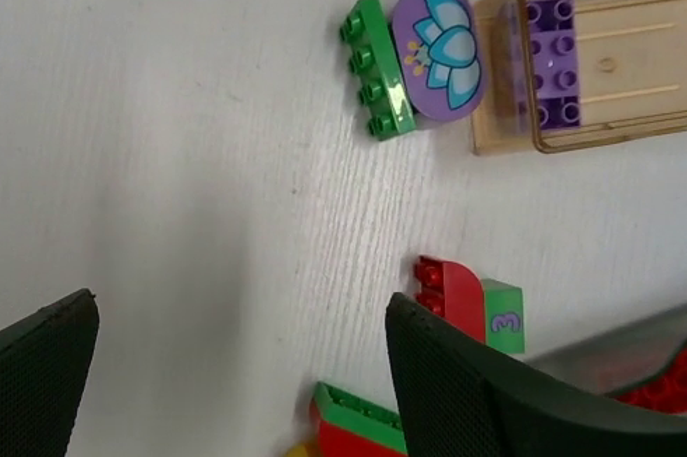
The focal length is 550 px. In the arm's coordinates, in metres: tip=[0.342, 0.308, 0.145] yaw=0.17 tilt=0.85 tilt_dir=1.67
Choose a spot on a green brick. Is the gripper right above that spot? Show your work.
Green brick: pixel (365, 34)
Going straight down, the gripper lands at: (228, 266)
Error right in the image ≈ 0.060 m
Error up in the image ≈ 0.108 m
Image right, in the arm's axes = (cos(yaw), sin(yaw)) = (cos(0.17), sin(0.17)) = (0.986, 0.169)
Image up, in the arm's axes = (-sin(yaw), cos(yaw)) = (-0.169, 0.986)
Move = error right × image right + error up × image up = 0.060 × (0.986, 0.169) + 0.108 × (-0.169, 0.986) = (0.041, 0.117) m
New position = tip + move = (0.342, 0.308) + (0.041, 0.117) = (0.383, 0.425) m
Length of the move = √(0.041² + 0.117²) = 0.124 m
Lined up (within 0.02 m)? 0.124 ≥ 0.02, so no
